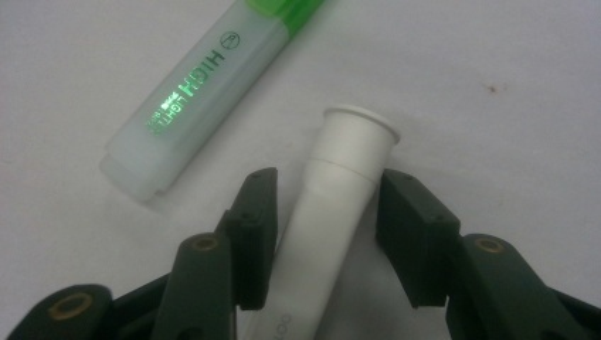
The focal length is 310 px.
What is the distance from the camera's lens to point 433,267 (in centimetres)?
6.8

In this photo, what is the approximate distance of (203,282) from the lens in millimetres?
55

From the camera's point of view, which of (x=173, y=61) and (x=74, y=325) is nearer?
(x=74, y=325)

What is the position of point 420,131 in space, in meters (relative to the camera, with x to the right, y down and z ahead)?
(0.045, -0.014, 0.114)

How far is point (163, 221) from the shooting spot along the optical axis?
0.113 metres

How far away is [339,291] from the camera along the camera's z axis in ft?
0.345

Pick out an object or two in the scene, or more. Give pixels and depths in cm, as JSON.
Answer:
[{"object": "white marker", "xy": [333, 206], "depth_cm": 8.8}]

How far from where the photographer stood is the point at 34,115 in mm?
123

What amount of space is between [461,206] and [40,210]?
0.509 ft

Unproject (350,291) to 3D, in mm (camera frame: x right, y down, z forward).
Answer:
(17, 41, 105)

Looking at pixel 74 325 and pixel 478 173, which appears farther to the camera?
pixel 478 173

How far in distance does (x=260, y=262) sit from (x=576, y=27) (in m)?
0.147

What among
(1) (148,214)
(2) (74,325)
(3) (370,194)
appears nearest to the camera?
(2) (74,325)

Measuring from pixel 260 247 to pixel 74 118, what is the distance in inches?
4.11

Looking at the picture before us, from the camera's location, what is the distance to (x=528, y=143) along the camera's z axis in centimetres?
11.1

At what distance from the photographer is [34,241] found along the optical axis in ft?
0.372

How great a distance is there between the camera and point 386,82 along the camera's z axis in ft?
0.388

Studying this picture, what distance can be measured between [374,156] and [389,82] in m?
0.042
